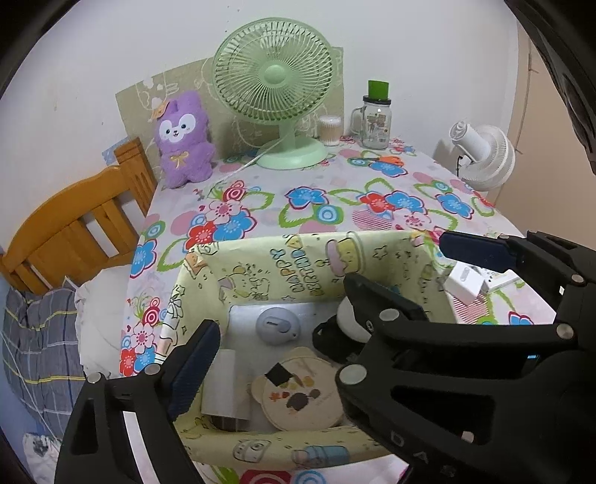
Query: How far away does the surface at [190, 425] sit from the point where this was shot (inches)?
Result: 4.5 in
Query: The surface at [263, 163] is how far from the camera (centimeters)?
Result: 48.1 cm
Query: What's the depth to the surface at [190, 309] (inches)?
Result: 6.3 in
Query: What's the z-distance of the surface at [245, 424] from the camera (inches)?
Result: 6.2 in
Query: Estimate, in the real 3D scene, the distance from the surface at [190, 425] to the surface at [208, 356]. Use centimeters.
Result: 8.0 cm
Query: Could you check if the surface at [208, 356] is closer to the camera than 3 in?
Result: no
